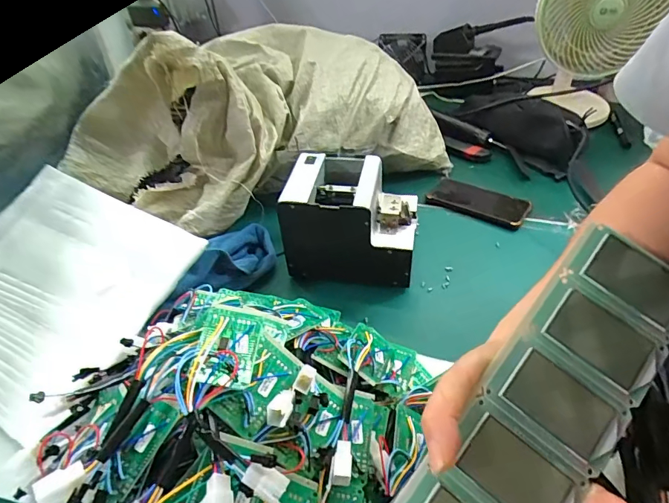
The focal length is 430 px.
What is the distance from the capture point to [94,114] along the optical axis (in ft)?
2.410

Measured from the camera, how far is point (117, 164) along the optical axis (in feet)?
2.493

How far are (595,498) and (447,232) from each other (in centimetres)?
49.7

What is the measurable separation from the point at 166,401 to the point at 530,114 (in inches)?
31.56

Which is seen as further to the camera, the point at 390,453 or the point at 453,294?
the point at 453,294

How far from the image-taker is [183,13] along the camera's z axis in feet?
4.231

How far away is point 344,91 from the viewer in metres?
0.745

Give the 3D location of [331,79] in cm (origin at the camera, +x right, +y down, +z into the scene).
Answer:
(-0.6, -29.7, 74.9)

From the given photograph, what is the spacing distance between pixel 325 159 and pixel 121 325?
0.349 metres

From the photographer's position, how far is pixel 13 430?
0.481 meters

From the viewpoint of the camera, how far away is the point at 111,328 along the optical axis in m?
0.528

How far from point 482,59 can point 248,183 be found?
2.292 ft

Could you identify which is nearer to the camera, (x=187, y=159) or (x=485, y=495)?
(x=485, y=495)

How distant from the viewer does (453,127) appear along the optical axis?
2.941 ft

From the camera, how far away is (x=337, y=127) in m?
0.737

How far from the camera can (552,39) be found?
816mm

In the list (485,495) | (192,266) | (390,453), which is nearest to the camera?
(485,495)

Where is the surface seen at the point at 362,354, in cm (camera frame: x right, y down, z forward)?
(2.8, 10.5, 43.8)

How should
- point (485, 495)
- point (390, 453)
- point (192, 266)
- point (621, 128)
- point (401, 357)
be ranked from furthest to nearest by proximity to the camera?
1. point (621, 128)
2. point (192, 266)
3. point (401, 357)
4. point (390, 453)
5. point (485, 495)

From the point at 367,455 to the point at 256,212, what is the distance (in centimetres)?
43.2

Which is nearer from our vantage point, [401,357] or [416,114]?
[401,357]

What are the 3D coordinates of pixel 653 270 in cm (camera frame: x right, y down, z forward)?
(21.9, 1.3, 29.6)

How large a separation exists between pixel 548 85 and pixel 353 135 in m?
0.536
